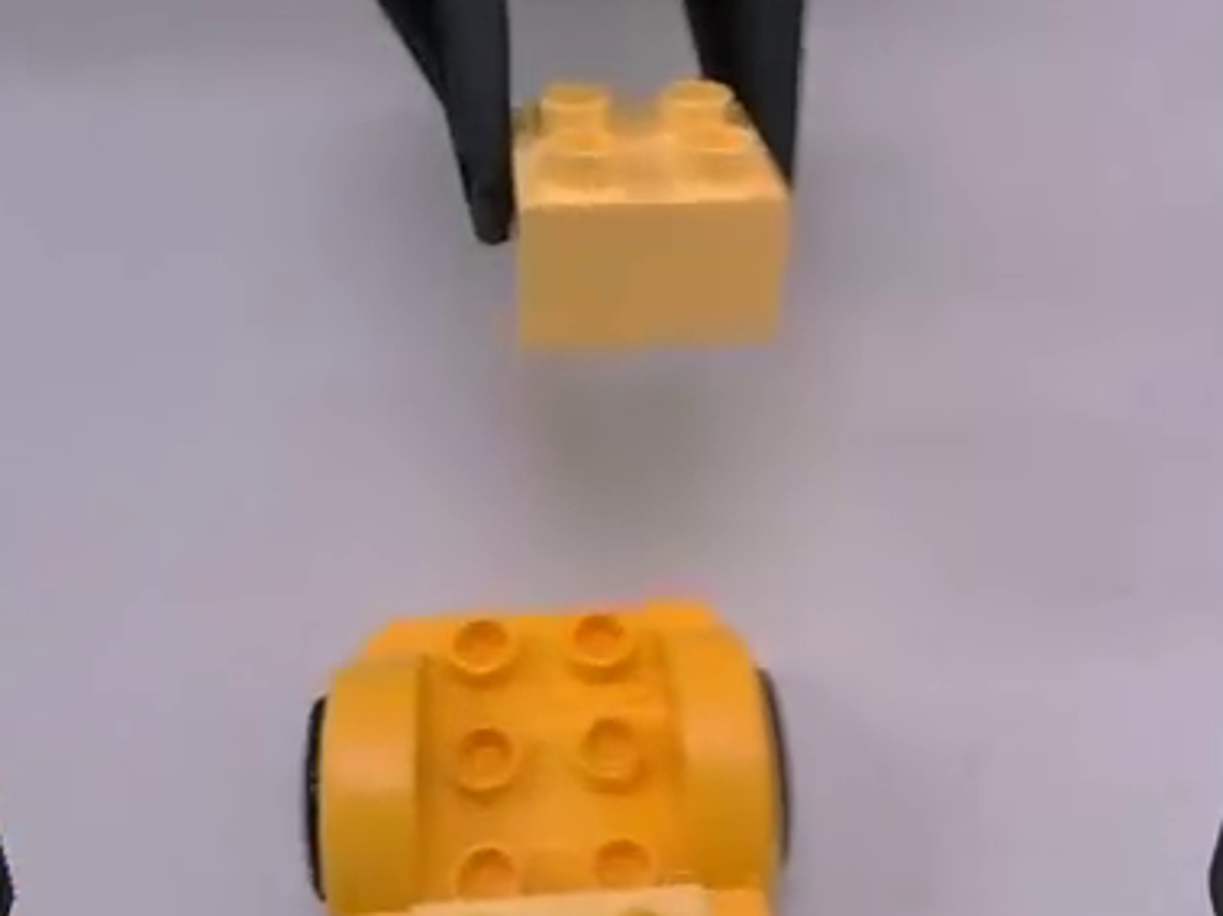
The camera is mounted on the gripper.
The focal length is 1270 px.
**Question:** If I'm looking through this camera, how far away is the yellow studded block at x=646, y=211 in inches? No need to be exact.
**Answer:** Around 6 in.

**Question:** Planning a pinch grasp: is the yellow studded block at x=646, y=211 narrower than the 0.7 in finger gap?
**Answer:** No.

